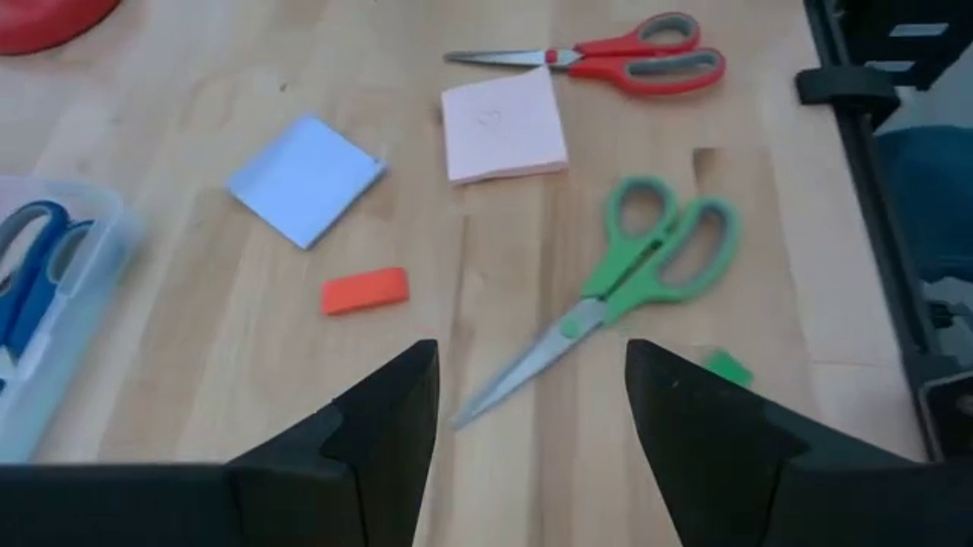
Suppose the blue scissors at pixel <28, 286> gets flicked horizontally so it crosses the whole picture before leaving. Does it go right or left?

right

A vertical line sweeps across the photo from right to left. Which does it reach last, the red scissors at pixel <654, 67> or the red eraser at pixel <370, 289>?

the red eraser

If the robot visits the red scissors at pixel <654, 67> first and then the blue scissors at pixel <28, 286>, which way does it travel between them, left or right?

left

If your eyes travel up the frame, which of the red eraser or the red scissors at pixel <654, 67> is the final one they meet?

the red scissors

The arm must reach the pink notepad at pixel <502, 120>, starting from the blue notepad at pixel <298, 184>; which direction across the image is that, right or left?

right

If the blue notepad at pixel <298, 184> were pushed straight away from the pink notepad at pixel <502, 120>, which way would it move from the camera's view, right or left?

left

